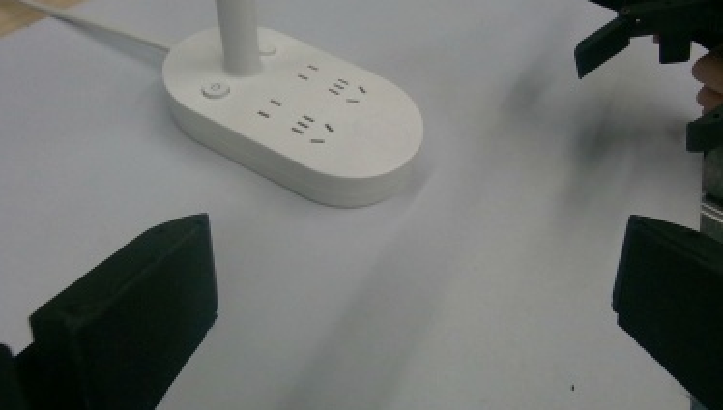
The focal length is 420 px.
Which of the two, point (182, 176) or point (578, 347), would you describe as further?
point (182, 176)

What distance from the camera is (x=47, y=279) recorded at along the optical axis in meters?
0.216

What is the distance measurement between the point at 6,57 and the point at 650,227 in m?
0.397

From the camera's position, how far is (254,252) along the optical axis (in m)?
0.238

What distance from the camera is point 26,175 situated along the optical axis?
0.249 metres

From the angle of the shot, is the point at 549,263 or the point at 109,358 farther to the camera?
the point at 549,263

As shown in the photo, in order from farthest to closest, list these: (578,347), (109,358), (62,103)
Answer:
(62,103), (578,347), (109,358)

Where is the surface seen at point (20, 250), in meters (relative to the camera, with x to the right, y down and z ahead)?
(-0.177, 0.024, 0.223)

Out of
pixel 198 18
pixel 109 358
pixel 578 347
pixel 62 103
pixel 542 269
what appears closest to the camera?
pixel 109 358

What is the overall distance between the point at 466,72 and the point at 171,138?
239 mm

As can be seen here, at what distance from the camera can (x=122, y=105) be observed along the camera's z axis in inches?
11.37

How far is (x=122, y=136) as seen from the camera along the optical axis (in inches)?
10.77

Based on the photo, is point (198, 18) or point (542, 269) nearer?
point (542, 269)

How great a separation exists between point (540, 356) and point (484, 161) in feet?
0.450

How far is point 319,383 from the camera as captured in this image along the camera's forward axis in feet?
0.665

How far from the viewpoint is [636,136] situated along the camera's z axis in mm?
337

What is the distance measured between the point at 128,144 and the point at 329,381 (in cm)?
19.4

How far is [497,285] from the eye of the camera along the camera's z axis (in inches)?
9.63

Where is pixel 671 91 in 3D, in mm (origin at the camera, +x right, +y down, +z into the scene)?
(290, -106, 379)

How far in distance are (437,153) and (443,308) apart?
11.5cm

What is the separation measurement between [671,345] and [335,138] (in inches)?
8.01

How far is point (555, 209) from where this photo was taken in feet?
0.926

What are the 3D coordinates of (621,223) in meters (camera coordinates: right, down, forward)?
(0.180, 0.013, 0.283)
